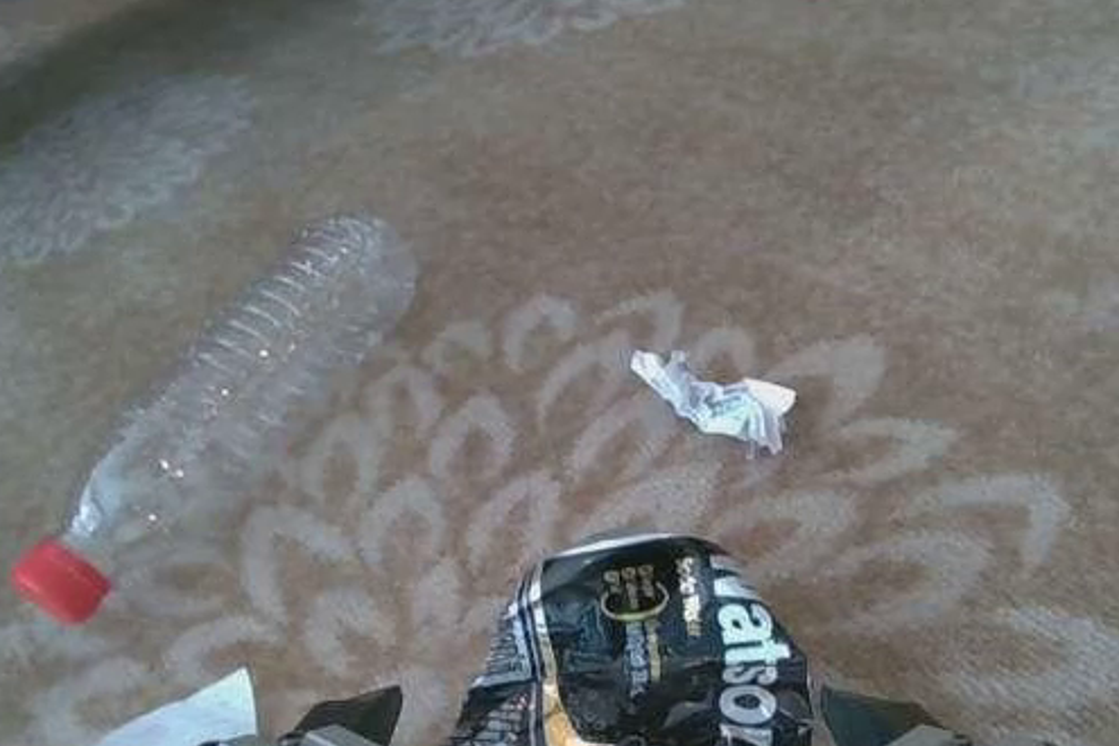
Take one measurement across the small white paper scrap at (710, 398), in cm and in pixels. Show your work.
Real size ~ 6.1 cm
Opposite edges: (633, 372), (783, 423)
Size in pixels = sqrt((783 - 633)**2 + (423 - 372)**2) = 158 px
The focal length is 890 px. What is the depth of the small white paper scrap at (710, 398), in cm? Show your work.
Distance from the camera = focal length * real size / size in pixels = 890 * 6.1 / 158 = 34.4 cm
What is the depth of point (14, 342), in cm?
55.5
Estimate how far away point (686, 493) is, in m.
0.34
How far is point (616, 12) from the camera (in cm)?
67.8
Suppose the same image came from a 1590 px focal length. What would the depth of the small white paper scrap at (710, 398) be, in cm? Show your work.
Distance from the camera = focal length * real size / size in pixels = 1590 * 6.1 / 158 = 61.4 cm
